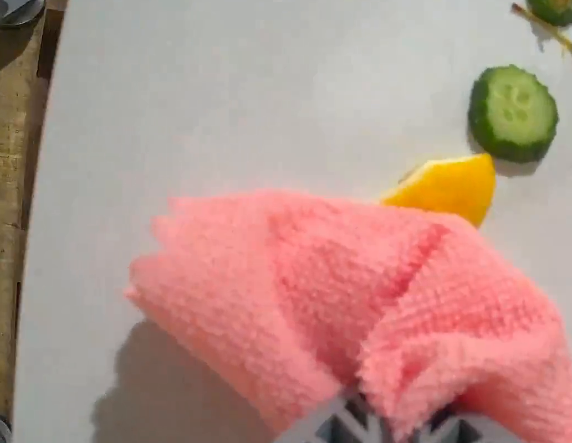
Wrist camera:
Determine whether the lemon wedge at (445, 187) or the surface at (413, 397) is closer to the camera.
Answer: surface at (413, 397)
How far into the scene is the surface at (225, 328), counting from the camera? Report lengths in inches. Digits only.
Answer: 4.4
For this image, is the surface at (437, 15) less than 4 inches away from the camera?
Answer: No
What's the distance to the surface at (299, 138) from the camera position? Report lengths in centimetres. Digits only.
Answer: 13.1
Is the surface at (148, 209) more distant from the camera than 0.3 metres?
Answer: No
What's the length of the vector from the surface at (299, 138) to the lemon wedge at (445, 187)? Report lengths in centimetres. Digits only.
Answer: 3.8
